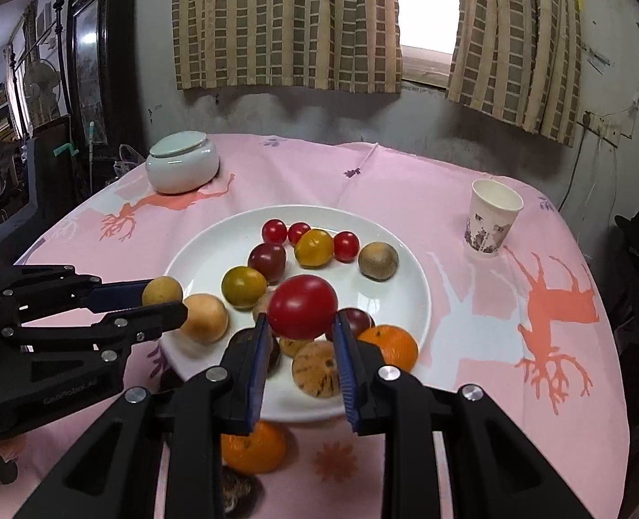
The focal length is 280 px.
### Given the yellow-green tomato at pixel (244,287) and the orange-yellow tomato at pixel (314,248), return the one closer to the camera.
The yellow-green tomato

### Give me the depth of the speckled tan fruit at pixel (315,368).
17.8cm

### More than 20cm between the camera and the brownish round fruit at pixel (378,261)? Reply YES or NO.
YES

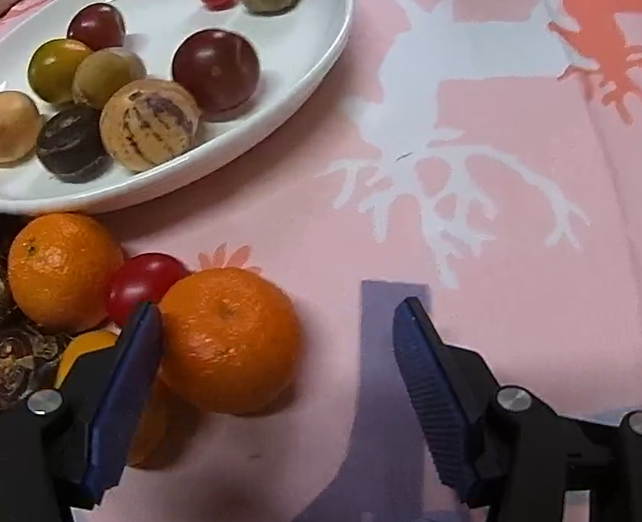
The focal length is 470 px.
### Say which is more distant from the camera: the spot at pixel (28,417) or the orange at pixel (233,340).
The orange at pixel (233,340)

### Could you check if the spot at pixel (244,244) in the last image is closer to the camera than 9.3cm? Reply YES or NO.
NO

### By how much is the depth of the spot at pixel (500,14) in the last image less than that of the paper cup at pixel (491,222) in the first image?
4.5cm

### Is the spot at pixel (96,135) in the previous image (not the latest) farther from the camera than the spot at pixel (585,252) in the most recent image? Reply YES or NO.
YES

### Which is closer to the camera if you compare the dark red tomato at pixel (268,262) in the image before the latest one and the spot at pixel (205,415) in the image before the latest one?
The spot at pixel (205,415) in the image before the latest one

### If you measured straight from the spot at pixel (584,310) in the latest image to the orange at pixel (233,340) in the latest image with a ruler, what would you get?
11.5cm

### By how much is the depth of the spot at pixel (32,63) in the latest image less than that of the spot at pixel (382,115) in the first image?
65.7cm

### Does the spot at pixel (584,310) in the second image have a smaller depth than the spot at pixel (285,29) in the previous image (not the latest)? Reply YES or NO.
YES

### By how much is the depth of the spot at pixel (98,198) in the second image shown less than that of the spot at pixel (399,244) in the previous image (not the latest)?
13.5cm

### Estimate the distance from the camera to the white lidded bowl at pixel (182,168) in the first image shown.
40.2cm

